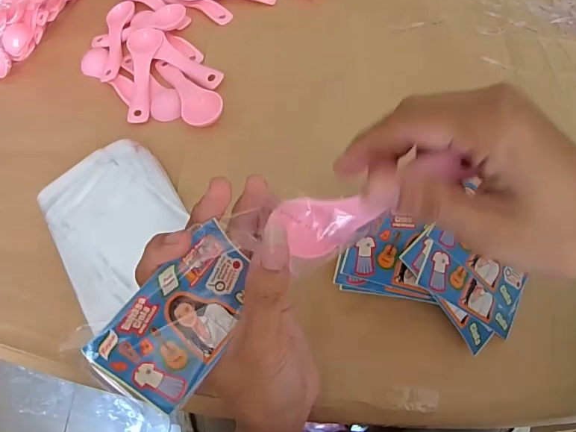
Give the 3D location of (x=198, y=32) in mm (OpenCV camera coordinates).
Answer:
(-88, -188, 438)

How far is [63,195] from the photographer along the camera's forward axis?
35.5 centimetres

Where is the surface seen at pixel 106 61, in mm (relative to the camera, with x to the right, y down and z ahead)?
(-185, -162, 432)

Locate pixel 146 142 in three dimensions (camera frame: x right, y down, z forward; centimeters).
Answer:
(-12.4, -6.5, 38.9)

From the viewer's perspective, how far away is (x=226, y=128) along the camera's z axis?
382 mm

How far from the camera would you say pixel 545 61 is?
1.271 ft

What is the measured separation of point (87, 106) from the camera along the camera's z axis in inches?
16.22

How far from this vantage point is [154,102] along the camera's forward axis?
401mm

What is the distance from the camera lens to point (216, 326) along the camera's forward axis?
233mm

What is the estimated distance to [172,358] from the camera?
22.1 centimetres

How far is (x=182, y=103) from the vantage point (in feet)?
1.259

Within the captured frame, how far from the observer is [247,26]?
17.20 inches
